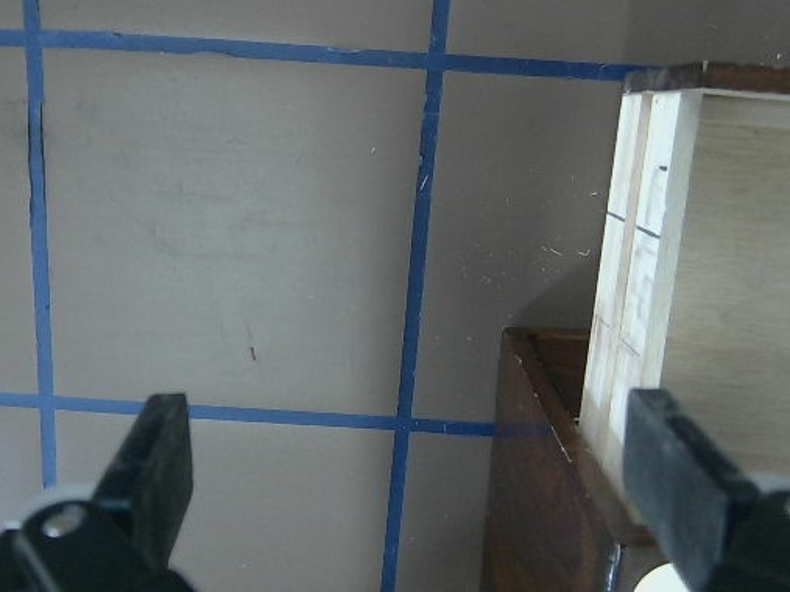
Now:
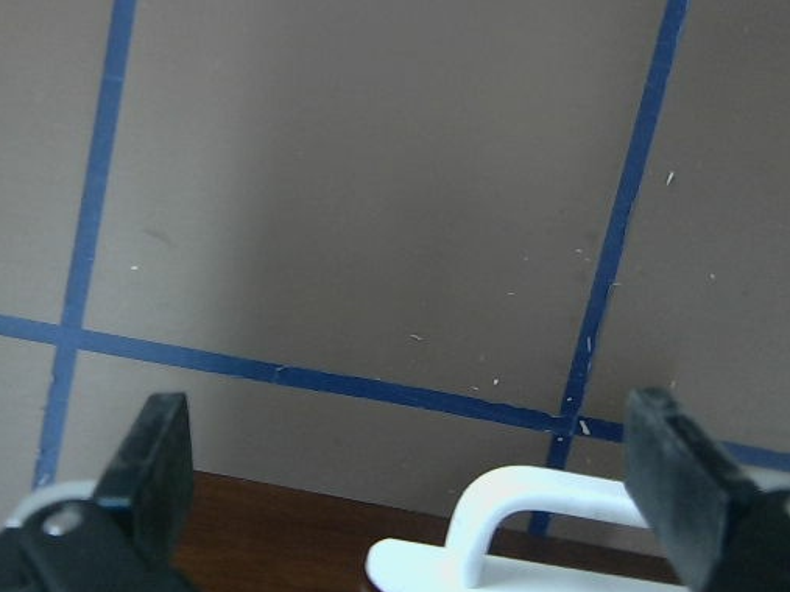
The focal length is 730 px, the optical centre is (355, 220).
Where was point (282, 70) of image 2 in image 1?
out of view
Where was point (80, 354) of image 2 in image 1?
[444, 74]
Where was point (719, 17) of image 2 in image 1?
out of view
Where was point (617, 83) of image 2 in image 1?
out of view
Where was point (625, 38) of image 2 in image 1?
out of view
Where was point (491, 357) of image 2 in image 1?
[773, 37]
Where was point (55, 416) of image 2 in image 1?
[427, 128]
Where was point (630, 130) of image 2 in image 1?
out of view
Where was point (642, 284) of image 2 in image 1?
out of view
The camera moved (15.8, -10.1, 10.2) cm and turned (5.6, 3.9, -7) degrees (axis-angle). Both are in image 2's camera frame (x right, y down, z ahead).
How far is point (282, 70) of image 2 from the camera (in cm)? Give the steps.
Same point in image 1: out of view, so can't triangulate
Depth by eye ≈ 32.6 cm
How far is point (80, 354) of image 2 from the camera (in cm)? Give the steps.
Same point in image 1: (444, 74)
Lens distortion: small
Without the rotation = (444, 74) rotated by (-5.6, -3.9, 7) degrees = (406, 156)
Parallax in x = 406 - 80 = 326 px
Pixels from centre = 406 - 355 = 51 px
Depth = (focal length * move right - pixels from centre * move ahead) / parallax = (730 * 15.8 - 51 * 10.2) / 326 = (11534 - 520.2) / 326 = 11013.8 / 326 = 33.8 cm
